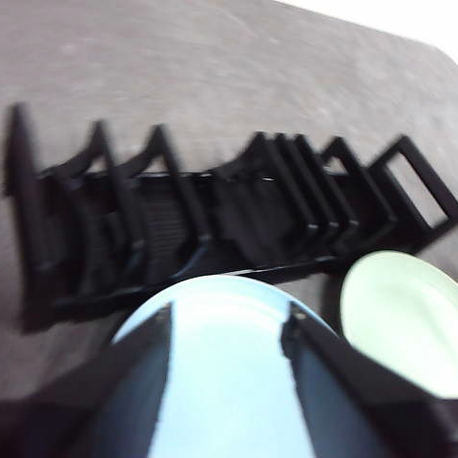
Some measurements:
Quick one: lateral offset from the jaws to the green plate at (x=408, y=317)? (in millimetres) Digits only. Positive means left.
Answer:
-174
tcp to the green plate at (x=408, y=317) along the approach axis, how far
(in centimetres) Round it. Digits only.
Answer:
25
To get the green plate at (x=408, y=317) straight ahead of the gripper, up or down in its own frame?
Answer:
down
